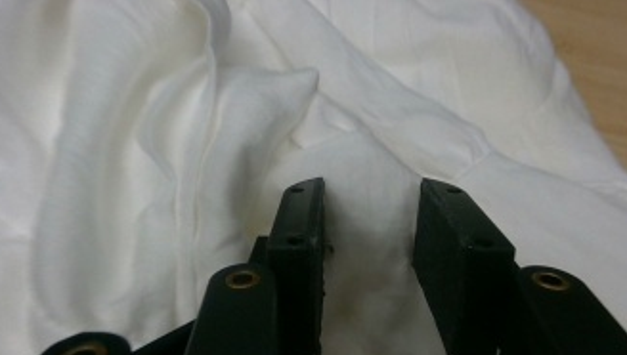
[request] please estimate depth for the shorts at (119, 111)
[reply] 17.7 cm.
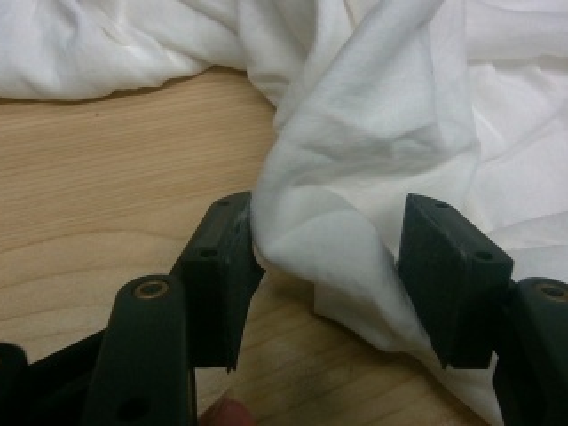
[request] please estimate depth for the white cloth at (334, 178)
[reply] 10.3 cm.
